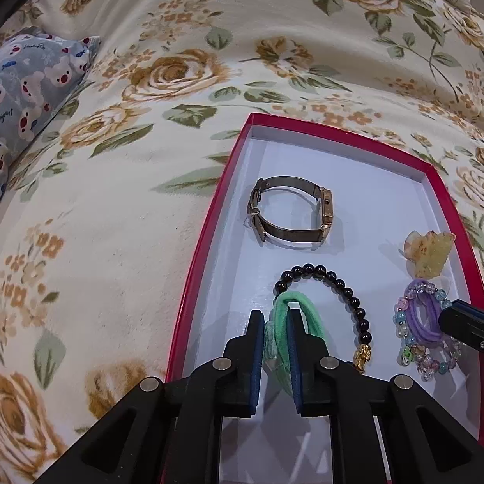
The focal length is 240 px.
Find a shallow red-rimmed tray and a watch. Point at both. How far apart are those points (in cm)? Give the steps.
Shallow red-rimmed tray: at (324, 139), depth ≈ 22.1 cm
Watch: at (264, 227), depth ≈ 15.9 cm
Gap across the image ≈ 11.5 cm
Depth gap = 22.1 - 15.9 = 6.2 cm
Distance = √(gap across the image² + depth gap²) = √(11.5² + 6.2²) = 13.1 cm
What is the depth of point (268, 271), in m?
0.151
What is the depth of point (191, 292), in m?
0.115
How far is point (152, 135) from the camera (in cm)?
24.2
